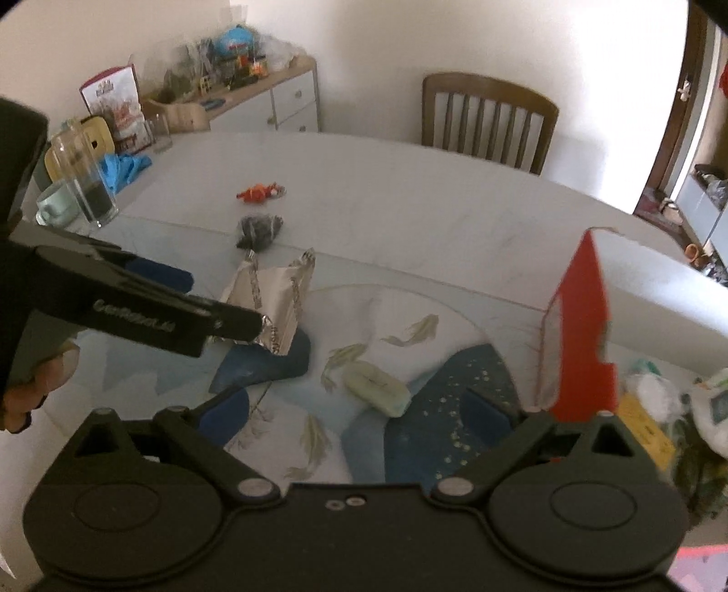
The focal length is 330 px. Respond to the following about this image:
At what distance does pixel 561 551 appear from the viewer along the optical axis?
0.114 ft

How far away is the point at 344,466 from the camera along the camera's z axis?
0.694 feet

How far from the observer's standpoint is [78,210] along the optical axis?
0.462 meters

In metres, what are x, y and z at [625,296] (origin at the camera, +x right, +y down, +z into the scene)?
(0.226, -0.012, 0.218)

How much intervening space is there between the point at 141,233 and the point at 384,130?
99.8cm

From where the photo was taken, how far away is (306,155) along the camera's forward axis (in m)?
0.496

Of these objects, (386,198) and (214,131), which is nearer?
(386,198)

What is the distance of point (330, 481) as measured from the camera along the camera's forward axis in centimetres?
20.5

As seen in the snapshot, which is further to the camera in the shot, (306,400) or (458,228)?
(458,228)

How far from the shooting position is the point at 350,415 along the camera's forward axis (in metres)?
0.235

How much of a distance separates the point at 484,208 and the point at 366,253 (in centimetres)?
17.3

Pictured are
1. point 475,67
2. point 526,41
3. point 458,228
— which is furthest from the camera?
point 475,67

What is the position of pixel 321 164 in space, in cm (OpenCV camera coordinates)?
(-5.2, -21.9, 47.3)

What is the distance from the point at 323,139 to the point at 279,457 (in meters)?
0.511

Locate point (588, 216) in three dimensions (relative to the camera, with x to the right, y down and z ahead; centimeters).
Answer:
(33.3, -13.5, 38.8)

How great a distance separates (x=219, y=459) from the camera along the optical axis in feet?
0.212

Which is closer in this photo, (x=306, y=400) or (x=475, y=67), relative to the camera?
(x=306, y=400)

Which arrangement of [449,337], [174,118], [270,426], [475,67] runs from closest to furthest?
[270,426], [449,337], [174,118], [475,67]

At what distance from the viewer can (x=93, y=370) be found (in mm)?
260

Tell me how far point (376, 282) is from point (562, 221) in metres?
0.277

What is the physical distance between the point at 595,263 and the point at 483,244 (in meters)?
0.175

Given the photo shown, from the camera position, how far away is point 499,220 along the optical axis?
376 mm

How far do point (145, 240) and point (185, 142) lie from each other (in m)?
0.361
